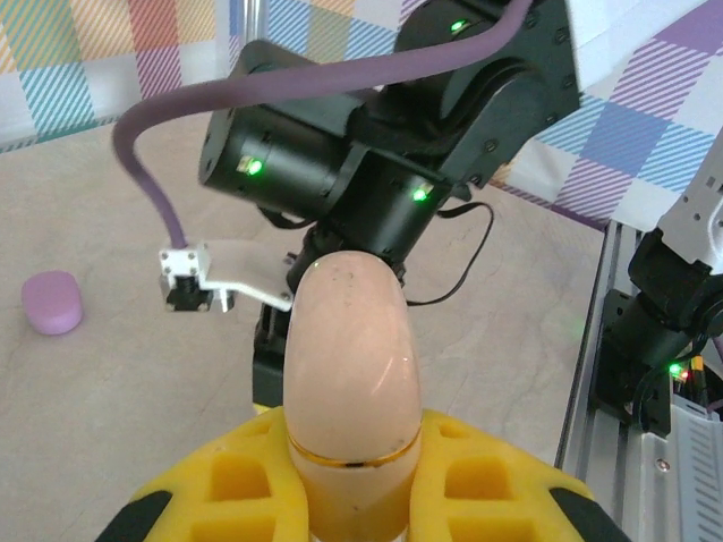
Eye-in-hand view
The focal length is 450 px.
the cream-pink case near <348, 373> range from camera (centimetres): 6
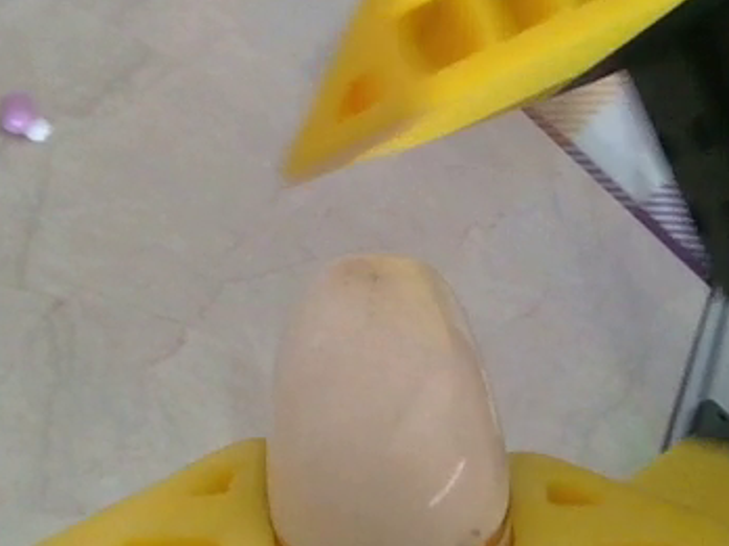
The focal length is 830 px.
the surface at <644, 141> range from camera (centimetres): 73
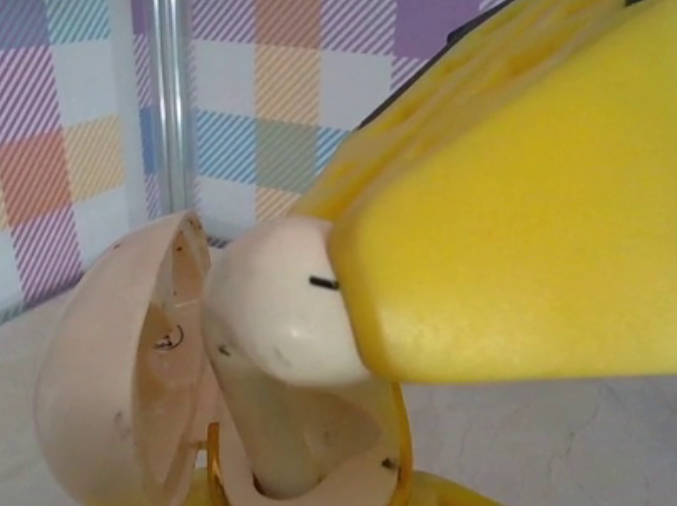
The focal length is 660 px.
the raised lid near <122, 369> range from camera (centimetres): 6
